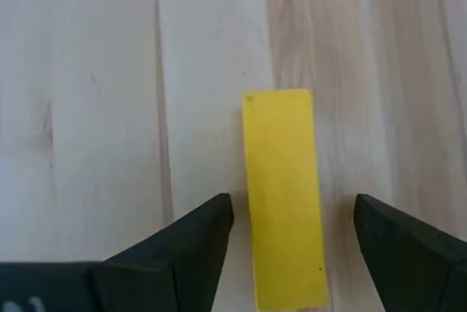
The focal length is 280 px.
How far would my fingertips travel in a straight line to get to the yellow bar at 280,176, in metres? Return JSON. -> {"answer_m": 0.021}
